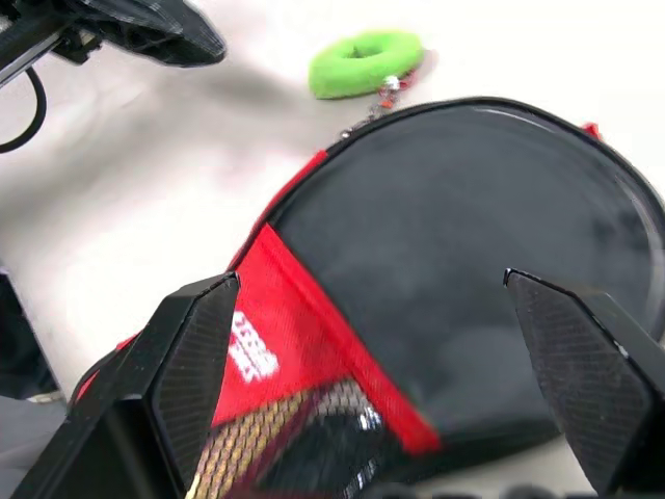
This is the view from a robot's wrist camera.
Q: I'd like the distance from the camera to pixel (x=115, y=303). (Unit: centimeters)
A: 23.6
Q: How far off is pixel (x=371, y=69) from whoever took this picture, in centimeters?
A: 25.4
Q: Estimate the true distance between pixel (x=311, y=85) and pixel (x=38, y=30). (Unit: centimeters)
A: 15.2
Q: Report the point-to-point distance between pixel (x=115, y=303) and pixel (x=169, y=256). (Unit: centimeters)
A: 4.0
